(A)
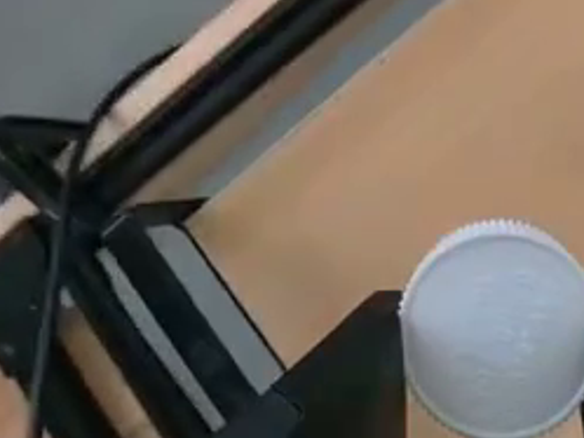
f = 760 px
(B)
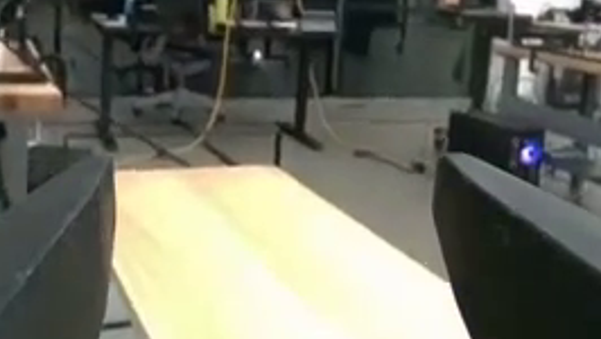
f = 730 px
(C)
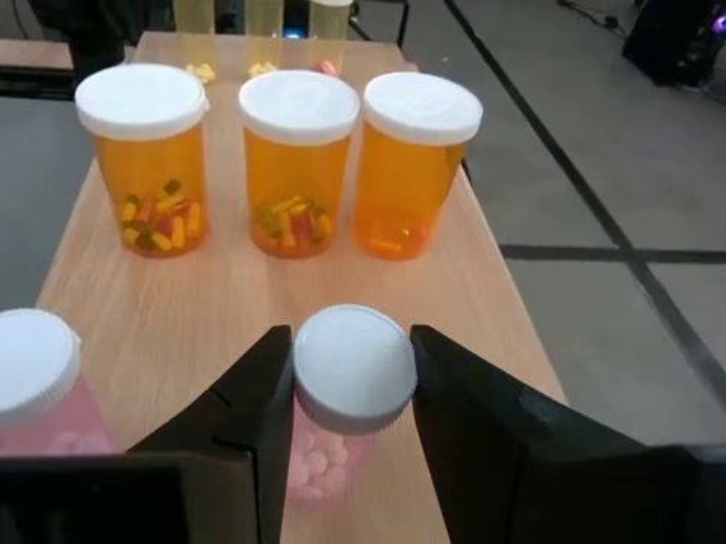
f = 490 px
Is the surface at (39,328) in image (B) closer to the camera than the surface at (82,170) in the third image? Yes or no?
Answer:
Yes
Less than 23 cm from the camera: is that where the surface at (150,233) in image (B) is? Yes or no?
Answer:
No
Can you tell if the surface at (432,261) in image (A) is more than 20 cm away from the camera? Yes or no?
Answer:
No
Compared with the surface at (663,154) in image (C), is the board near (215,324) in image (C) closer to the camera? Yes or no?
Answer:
Yes
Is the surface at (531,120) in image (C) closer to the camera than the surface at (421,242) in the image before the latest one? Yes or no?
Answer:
Yes
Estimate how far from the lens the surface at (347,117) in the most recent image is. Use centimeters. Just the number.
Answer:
18.0
